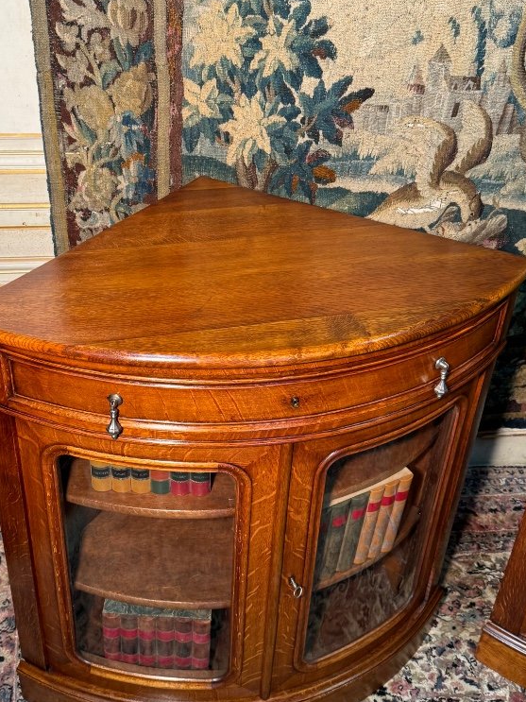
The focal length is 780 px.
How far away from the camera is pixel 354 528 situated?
4.68 ft

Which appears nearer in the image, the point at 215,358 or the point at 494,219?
the point at 215,358

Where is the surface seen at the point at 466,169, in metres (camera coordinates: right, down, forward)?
(0.45, -0.40, 1.78)

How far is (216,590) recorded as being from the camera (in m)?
1.36

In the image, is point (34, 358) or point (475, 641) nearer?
point (34, 358)

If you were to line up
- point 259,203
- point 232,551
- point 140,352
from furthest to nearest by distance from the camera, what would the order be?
point 259,203 > point 232,551 > point 140,352

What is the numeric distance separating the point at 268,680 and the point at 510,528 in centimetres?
91

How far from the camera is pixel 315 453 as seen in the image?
48.5 inches

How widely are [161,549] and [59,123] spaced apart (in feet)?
2.88

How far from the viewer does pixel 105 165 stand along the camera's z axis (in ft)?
5.38

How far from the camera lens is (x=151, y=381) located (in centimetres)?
110

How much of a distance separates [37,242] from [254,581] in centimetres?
92

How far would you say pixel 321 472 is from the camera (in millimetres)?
1256

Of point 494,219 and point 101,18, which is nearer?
point 101,18

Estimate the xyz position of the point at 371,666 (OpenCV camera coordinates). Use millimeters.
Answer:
(219, 642, 1593)

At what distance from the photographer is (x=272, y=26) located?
61.5 inches

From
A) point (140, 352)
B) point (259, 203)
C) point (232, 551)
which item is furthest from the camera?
point (259, 203)

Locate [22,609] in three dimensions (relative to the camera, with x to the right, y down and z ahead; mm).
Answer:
(-449, 482, 1419)

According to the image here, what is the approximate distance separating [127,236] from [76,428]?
0.41 m

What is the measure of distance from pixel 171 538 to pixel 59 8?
3.34 feet

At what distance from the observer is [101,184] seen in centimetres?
166

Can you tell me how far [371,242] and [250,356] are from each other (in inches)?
19.4

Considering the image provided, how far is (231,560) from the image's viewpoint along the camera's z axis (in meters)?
1.33
